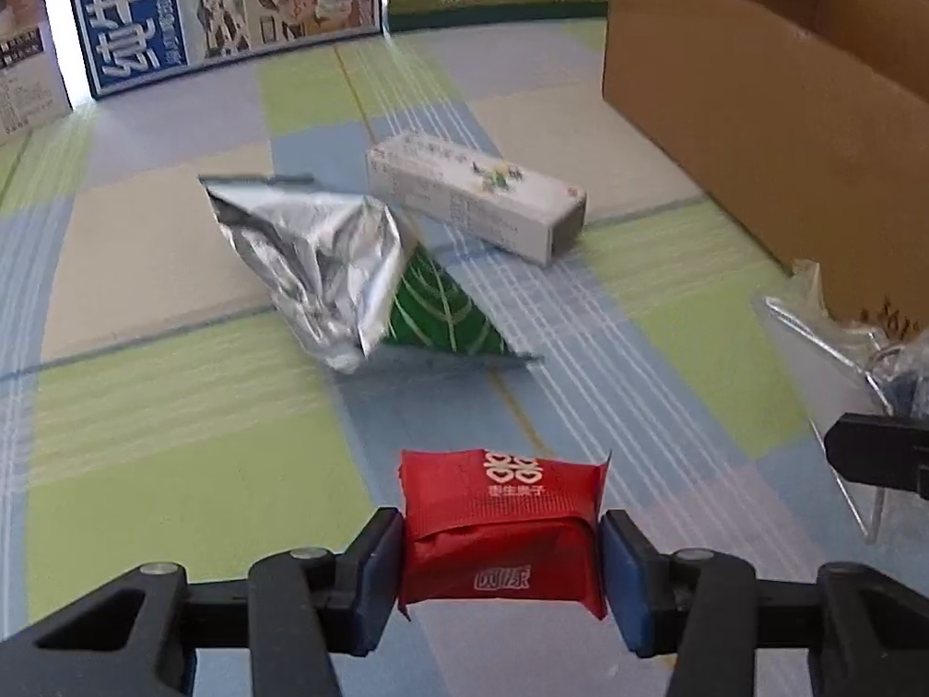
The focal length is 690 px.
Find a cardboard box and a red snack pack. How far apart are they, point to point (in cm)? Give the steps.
Cardboard box: at (874, 134), depth ≈ 26.5 cm
Red snack pack: at (495, 525), depth ≈ 14.3 cm
Difference in the image plane ≈ 21.5 cm
Depth difference = 26.5 - 14.3 = 12.2 cm
Distance = sqrt(difference in the image plane^2 + depth difference^2) = sqrt(21.5^2 + 12.2^2) = 24.7 cm
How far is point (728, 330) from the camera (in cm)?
32.6
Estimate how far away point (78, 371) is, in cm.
29.4
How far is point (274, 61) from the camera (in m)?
0.55
